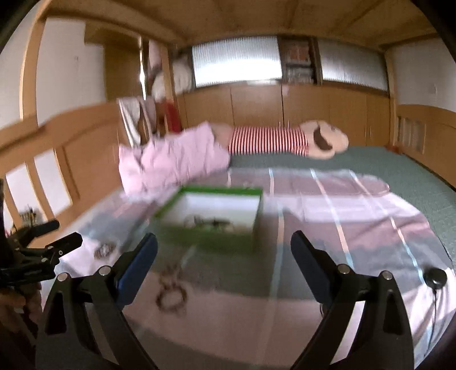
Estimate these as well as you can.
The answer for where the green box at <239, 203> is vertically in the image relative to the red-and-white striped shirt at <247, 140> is down.
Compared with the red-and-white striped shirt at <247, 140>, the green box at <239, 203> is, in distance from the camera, closer.
